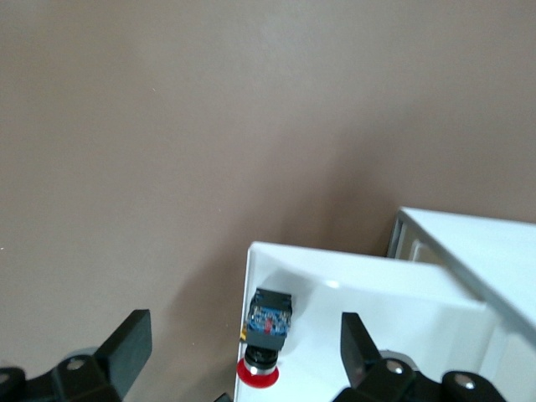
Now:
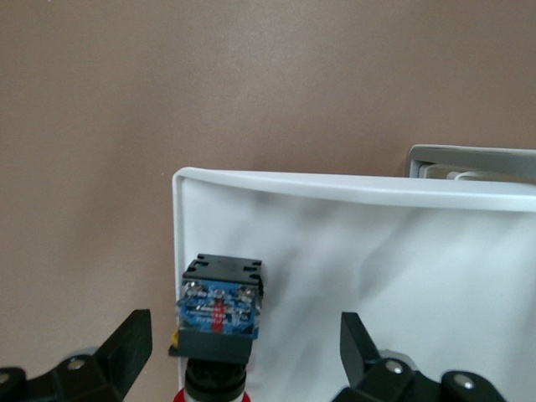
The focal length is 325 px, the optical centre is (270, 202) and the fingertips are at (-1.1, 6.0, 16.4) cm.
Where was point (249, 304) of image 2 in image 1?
[285, 321]
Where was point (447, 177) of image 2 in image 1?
[410, 251]
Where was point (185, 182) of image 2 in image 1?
[254, 253]
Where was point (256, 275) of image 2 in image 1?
[289, 304]
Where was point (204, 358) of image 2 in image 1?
[258, 345]
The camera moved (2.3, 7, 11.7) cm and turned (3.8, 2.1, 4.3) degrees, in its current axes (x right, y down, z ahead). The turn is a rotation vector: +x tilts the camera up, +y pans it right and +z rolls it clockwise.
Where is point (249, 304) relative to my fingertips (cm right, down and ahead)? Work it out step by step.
Match in image 1: (285, 321)
Lens distortion: small
Corrected for the turn = (285, 321) rotated by (-3.8, -2.1, -4.3) degrees = (283, 345)
Disparity in y = 345 - 304 = 41 px
Pixels from centre = 345 - 202 = 143 px
Depth = (focal length × move down - pixels from centre × move ahead) / disparity = (325 × 7 - 143 × 11.7) / 41 = (2275 - 1673.1) / 41 = 601.9 / 41 = 14.7 cm
Right of the camera = (x - centre x) × depth / focal length = (249 - 270) × 14.7 / 325 = -0.9 cm
Down from the camera = (y - centre y) × depth / focal length = (304 - 202) × 14.7 / 325 = 4.6 cm
From the fingertips = (right, down, depth) - fingertips = (-0.9, 4.6, 14.7) - (-1.1, 6.0, 16.4) = (0.2, -1.4, -1.7) cm
If I closed now, would that point be between the fingertips? maybe
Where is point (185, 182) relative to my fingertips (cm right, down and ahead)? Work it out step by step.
Match in image 1: (254, 253)
Lens distortion: small
Corrected for the turn = (254, 253) rotated by (-3.8, -2.1, -4.3) degrees = (247, 277)
Disparity in y = 277 - 182 = 95 px
Pixels from centre = 277 - 202 = 75 px
Depth = (focal length × move down - pixels from centre × move ahead) / disparity = (325 × 7 - 75 × 11.7) / 95 = (2275 - 877.5) / 95 = 1397.5 / 95 = 14.7 cm
Right of the camera = (x - centre x) × depth / focal length = (185 - 270) × 14.7 / 325 = -3.8 cm
Down from the camera = (y - centre y) × depth / focal length = (182 - 202) × 14.7 / 325 = -0.9 cm
From the fingertips = (right, down, depth) - fingertips = (-3.8, -0.9, 14.7) - (-1.1, 6.0, 16.4) = (-2.7, -6.9, -1.7) cm
If I closed now, would that point be between the fingertips? no
